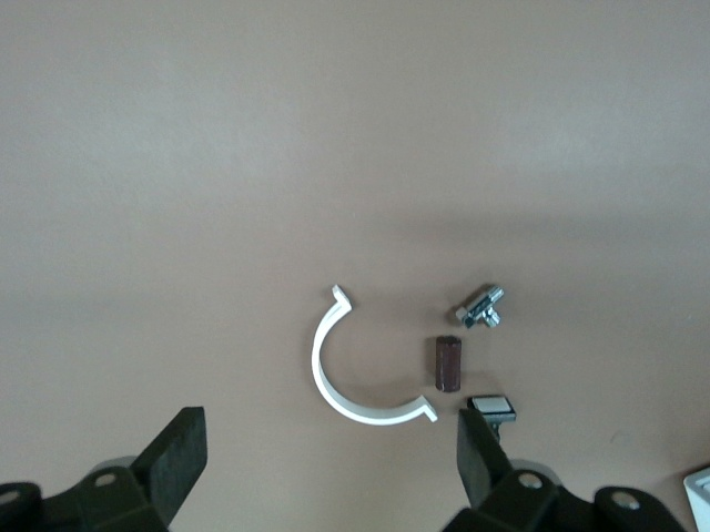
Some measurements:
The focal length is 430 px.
The white curved clip located at 371,416 sits 14.4 inches from the gripper's fingertips.
